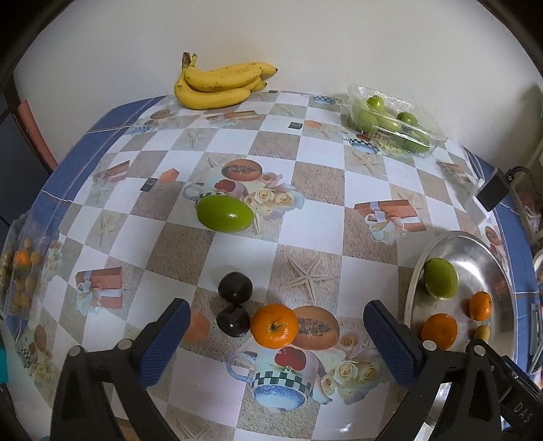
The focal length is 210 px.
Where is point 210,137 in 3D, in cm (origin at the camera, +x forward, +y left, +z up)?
(29.4, 10.4, 16.2)

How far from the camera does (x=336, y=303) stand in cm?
18.2

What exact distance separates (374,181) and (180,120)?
36.6 cm

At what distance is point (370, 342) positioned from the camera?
0.16 m

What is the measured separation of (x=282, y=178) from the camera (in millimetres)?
251

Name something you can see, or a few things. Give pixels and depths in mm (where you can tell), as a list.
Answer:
- green mango (225, 213): 193 mm
- bowl (485, 251)

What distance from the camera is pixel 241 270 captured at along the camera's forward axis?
19.7cm

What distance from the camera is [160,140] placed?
11.74 inches

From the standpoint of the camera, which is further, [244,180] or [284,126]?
[284,126]

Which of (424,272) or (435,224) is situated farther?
(435,224)

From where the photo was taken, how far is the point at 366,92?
1.047 feet

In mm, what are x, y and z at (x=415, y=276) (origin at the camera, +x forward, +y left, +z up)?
(159, -130, -35)

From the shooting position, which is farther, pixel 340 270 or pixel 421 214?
pixel 421 214

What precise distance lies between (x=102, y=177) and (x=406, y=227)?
1.574ft

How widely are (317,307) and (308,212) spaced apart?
0.10m

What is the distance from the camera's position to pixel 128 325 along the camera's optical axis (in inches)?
6.38

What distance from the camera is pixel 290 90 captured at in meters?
0.39

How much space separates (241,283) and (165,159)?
236mm
